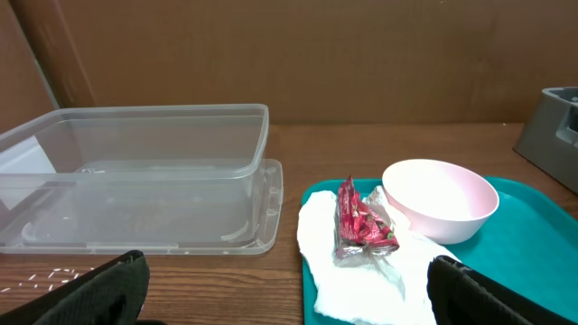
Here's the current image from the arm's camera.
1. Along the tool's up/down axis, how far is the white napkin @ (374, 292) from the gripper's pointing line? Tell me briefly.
Roughly 0.142 metres down.
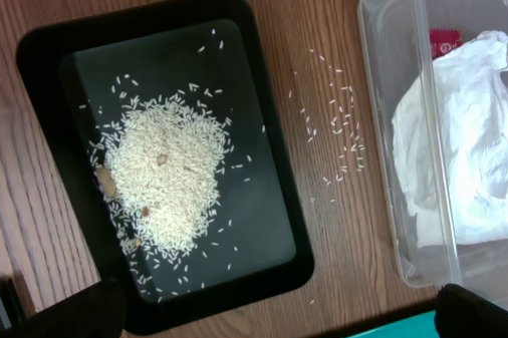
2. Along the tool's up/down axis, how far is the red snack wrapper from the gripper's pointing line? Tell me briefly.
Roughly 0.060 metres up.
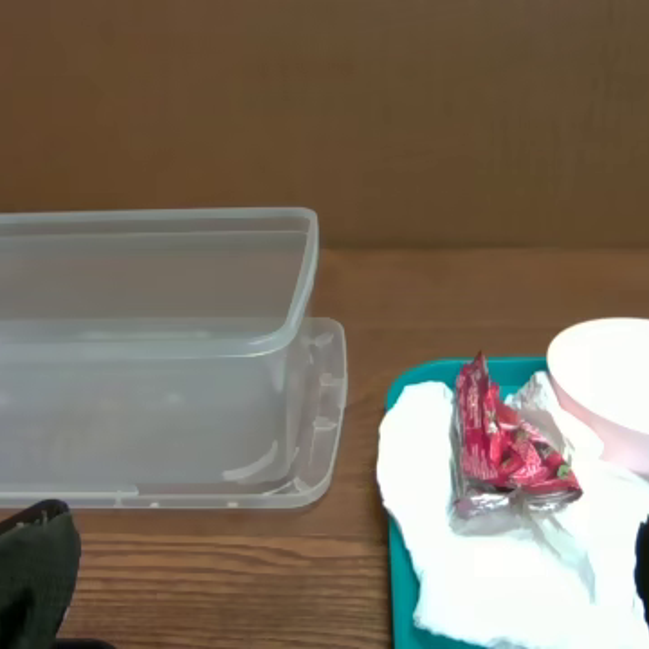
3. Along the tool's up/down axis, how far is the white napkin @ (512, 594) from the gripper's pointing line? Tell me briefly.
Roughly 0.141 metres down.
